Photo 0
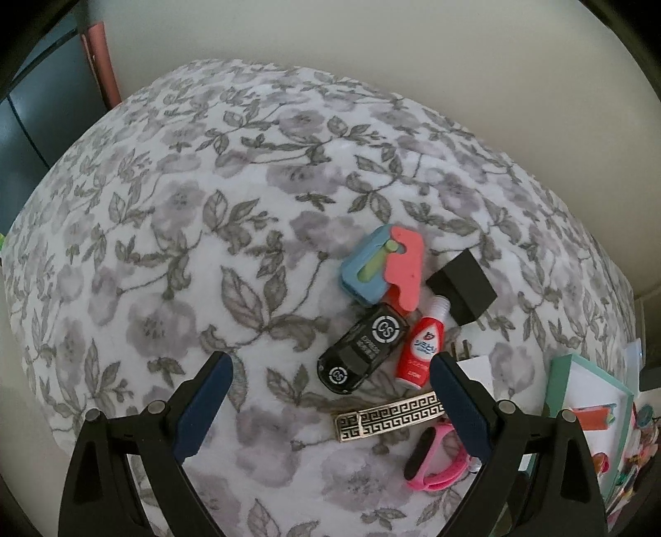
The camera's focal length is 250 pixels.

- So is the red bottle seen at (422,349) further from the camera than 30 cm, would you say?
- no
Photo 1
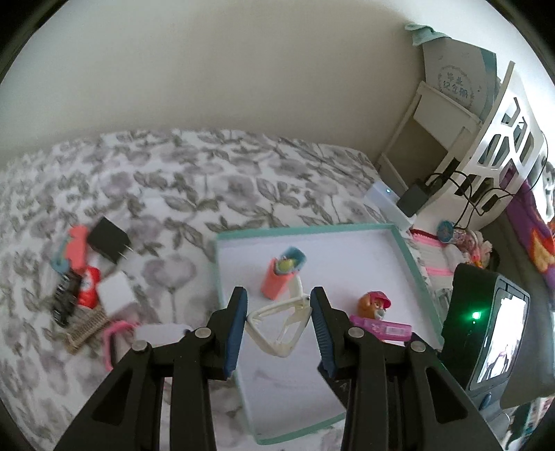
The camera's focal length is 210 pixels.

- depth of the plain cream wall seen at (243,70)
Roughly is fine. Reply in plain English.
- The camera sees the plain cream wall seen at (243,70) at a depth of 34 cm.
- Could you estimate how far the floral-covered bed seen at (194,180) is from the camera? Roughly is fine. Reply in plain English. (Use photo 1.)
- The floral-covered bed seen at (194,180) sits 30 cm from the camera.
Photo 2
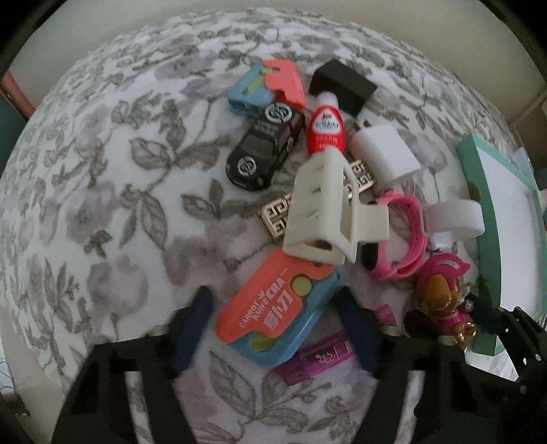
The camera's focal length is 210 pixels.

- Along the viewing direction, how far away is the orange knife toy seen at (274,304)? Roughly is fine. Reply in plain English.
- Measured from the camera, the orange knife toy seen at (274,304) is 10 cm away.
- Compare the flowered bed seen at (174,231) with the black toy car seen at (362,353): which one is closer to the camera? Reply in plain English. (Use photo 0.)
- Measured from the camera, the closer of the flowered bed seen at (174,231) and the black toy car seen at (362,353) is the black toy car.
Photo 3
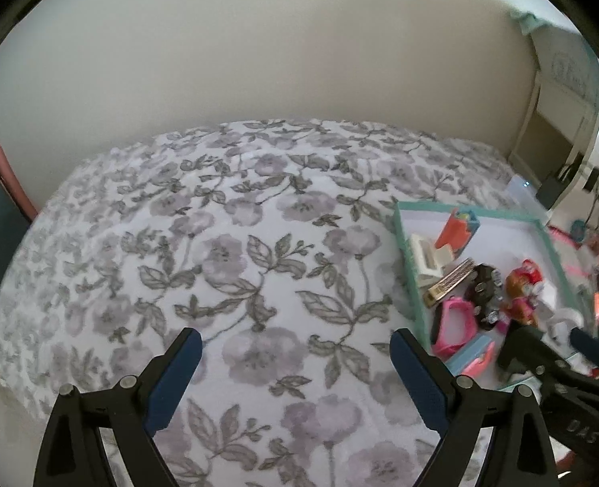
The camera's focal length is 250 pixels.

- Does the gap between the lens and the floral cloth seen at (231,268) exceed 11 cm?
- yes
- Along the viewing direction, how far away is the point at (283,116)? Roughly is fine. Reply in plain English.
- Relative to the camera, the point at (283,116) sits at a depth of 51 cm.
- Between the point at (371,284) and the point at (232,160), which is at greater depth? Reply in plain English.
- Of the point at (371,284) and the point at (232,160), the more distant from the viewpoint is the point at (232,160).
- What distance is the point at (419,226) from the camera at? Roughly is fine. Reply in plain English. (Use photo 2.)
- The depth at the point at (419,226) is 12 cm.
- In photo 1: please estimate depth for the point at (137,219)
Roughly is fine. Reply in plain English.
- The distance between the lens and the point at (137,219) is 25 cm.
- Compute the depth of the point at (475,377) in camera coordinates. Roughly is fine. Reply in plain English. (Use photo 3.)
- The depth of the point at (475,377) is 17 cm.
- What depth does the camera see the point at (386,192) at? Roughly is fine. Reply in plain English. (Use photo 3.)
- The distance between the camera and the point at (386,192) comes out to 33 cm.
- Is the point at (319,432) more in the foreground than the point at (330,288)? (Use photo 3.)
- yes
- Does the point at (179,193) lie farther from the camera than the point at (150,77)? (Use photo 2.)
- no
